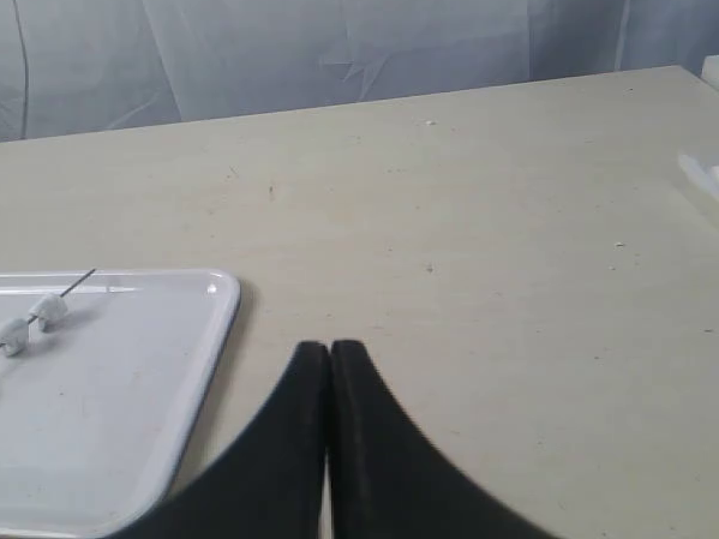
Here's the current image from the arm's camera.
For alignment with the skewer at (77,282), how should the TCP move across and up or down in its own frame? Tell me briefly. Go 186 millimeters left and 121 millimeters down.
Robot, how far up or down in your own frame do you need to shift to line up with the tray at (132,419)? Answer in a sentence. The gripper's vertical error to the tray at (132,419), expressed in its own frame, is 148 millimeters down.
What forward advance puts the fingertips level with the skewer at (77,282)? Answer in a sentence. Along where the gripper points, the separation between its tips and the skewer at (77,282) is 299 millimeters.
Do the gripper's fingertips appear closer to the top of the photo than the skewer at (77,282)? No.
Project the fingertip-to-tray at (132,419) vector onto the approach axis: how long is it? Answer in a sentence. Projected onto the approach axis, the distance from the fingertips to the tray at (132,419) comes to 177 millimeters.
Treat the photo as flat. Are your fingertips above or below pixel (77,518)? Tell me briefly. In the photo, the fingertips are above pixel (77,518).
